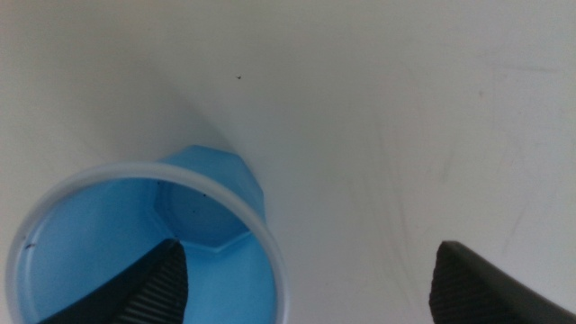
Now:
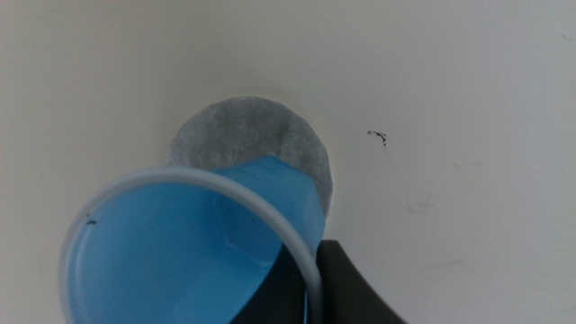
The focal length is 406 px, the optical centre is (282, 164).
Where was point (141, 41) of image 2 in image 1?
out of view
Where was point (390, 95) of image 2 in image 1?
out of view
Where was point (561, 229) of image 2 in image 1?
out of view
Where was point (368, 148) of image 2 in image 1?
out of view
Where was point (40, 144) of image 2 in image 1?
out of view
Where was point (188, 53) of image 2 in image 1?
out of view
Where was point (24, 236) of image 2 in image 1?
out of view
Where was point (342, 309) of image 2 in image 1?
on the gripper
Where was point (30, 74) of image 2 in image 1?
out of view
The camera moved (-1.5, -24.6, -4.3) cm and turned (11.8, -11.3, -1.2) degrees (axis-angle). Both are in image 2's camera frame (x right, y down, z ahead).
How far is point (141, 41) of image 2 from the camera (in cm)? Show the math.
In image 1: out of view, so can't triangulate
Depth by eye ~ 22.0 cm
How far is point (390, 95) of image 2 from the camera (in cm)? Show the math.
In image 1: out of view, so can't triangulate
Depth by eye ~ 19.7 cm
